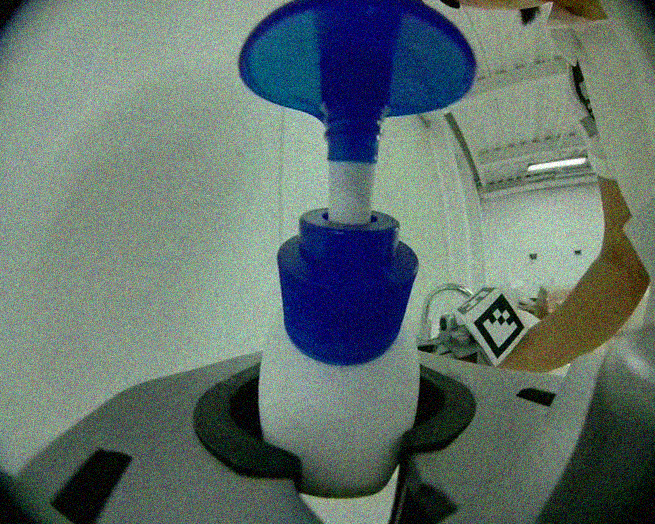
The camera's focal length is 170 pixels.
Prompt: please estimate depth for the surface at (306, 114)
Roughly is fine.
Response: 28 cm

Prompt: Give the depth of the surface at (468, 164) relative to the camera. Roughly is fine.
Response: 227 cm

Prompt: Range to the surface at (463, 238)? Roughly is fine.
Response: 135 cm

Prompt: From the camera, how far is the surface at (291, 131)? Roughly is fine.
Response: 26 cm

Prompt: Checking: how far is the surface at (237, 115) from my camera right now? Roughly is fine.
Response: 20 cm

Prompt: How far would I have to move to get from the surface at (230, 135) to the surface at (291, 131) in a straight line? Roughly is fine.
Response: 11 cm

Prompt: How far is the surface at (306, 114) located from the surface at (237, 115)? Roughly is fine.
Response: 14 cm

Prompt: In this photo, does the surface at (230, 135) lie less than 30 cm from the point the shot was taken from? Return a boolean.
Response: True

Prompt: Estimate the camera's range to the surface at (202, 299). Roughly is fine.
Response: 18 cm

